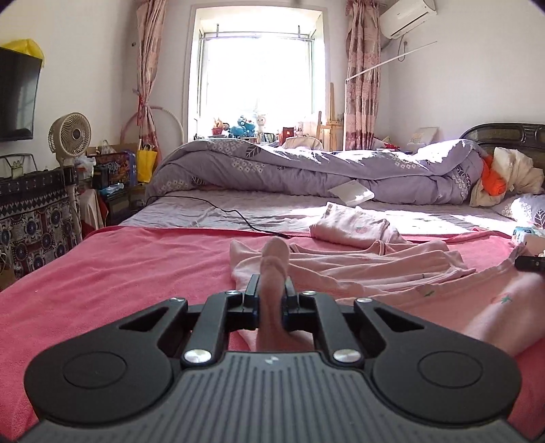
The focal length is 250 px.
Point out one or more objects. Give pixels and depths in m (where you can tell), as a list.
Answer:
- black cable [238, 213]
- white box [352, 192]: 0.991 m
- fan [69, 135]: 0.996 m
- pale pink garment [374, 272]: 0.354 m
- bunched purple duvet [306, 163]: 1.090 m
- pink blanket [136, 266]: 0.361 m

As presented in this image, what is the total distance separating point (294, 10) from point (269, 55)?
77.7cm

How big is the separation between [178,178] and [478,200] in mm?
1493

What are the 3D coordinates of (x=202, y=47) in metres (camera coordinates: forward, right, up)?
(2.697, -0.942, 2.303)

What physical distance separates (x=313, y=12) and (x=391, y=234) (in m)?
2.946

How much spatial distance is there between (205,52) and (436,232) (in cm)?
338.0

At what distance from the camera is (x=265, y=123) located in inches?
122.54

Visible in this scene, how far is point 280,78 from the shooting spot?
9.636 ft

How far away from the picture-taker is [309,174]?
3.556 ft

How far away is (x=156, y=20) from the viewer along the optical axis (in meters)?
1.827

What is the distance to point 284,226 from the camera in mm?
651

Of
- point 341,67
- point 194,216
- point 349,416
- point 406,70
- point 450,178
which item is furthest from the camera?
point 341,67

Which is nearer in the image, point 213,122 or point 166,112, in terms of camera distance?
point 166,112

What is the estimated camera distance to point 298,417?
0.041 meters

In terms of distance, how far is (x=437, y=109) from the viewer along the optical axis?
5.646 feet

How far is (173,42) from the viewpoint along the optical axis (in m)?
2.081

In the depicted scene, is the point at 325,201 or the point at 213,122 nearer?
the point at 325,201

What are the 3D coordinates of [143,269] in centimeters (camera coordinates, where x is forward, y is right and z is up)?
(35.5, -20.3, -7.2)
